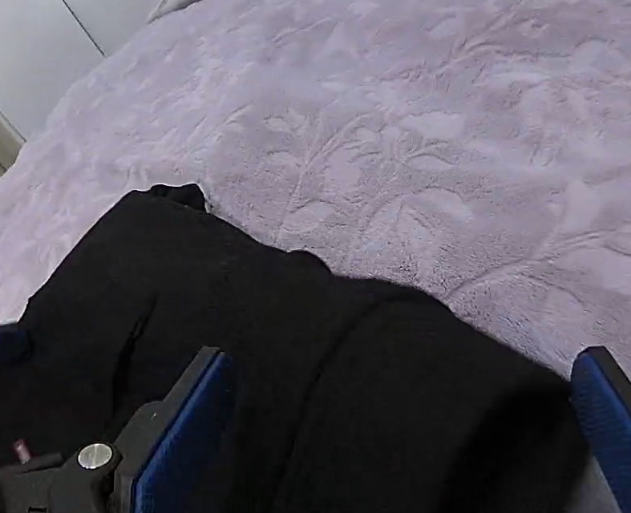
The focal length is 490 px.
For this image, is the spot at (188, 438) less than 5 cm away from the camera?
no
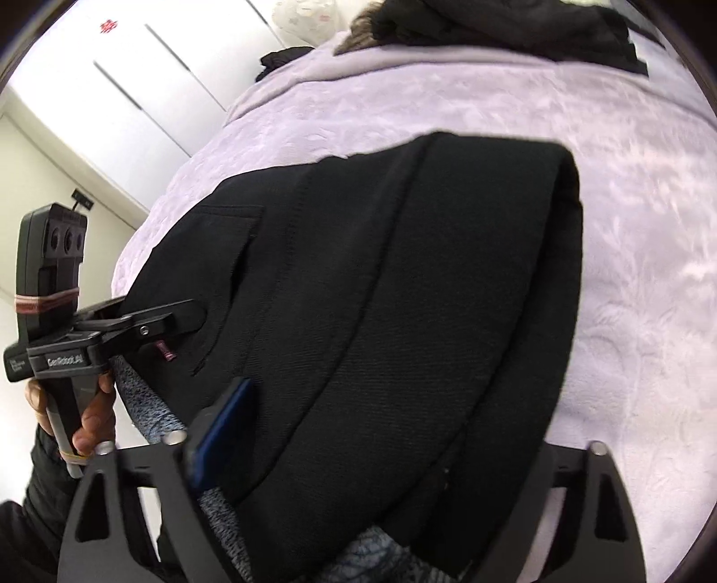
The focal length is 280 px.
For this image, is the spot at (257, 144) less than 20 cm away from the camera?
no
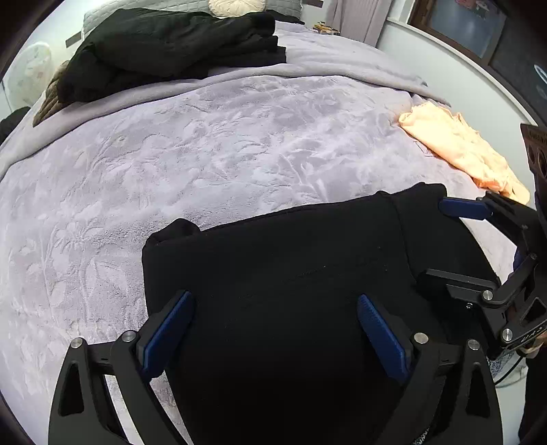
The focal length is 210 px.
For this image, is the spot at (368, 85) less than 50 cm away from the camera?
yes
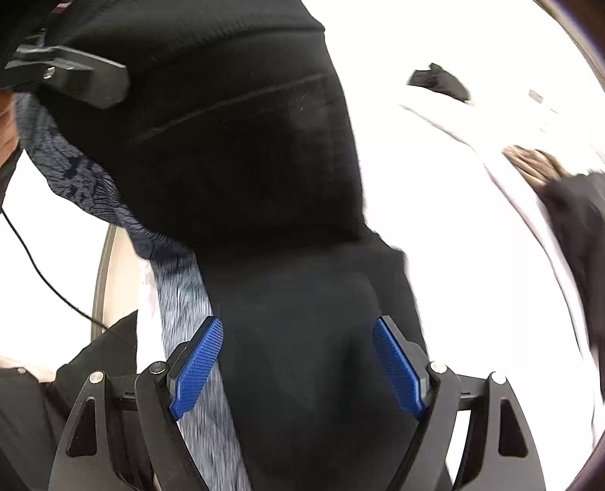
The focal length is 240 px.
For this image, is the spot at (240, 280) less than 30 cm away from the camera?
yes
